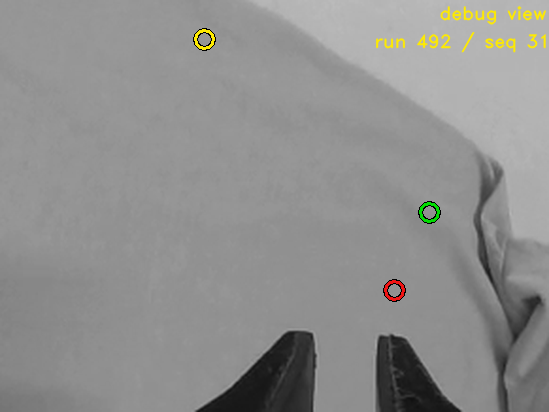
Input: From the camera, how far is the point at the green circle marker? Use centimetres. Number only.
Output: 36
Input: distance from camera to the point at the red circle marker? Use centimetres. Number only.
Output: 34
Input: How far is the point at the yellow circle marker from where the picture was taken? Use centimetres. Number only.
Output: 27
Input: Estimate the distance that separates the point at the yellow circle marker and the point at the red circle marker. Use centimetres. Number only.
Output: 15
